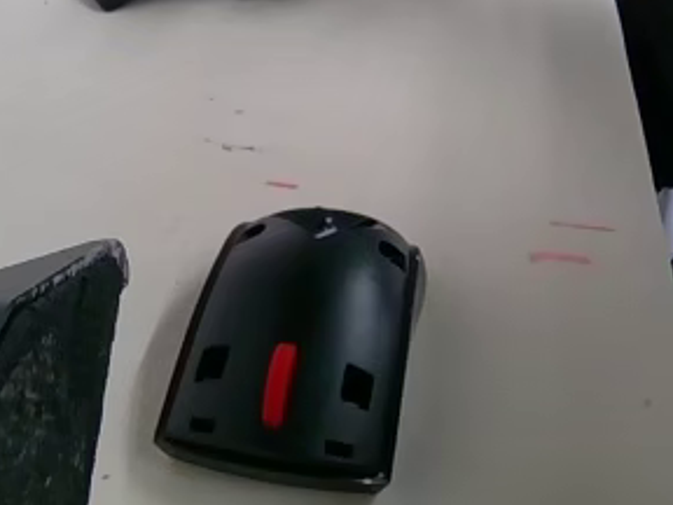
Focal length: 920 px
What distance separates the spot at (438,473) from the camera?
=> 23.3cm
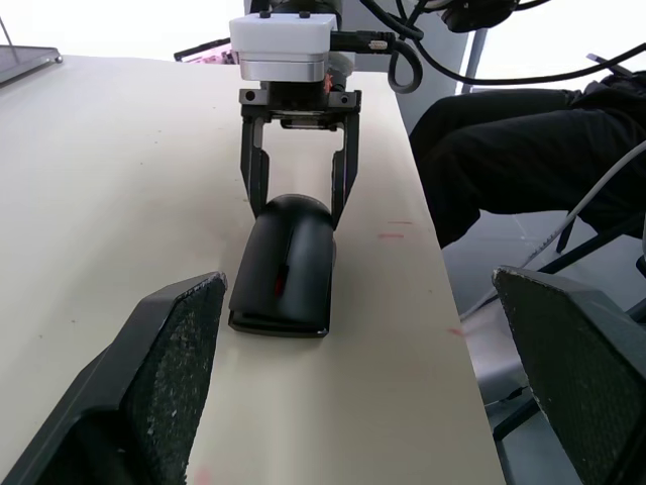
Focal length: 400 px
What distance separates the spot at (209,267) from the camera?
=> 27.2cm
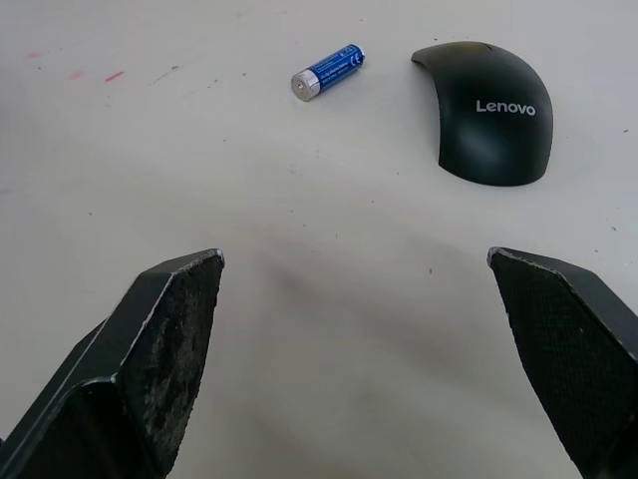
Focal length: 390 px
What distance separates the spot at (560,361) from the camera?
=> 7.1cm
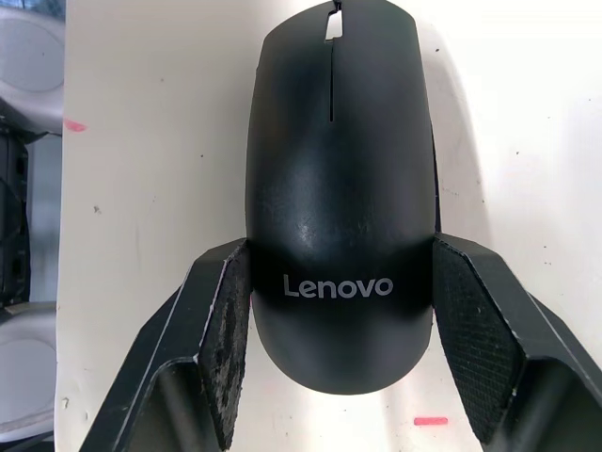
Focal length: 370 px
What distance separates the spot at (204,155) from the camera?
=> 13.4cm
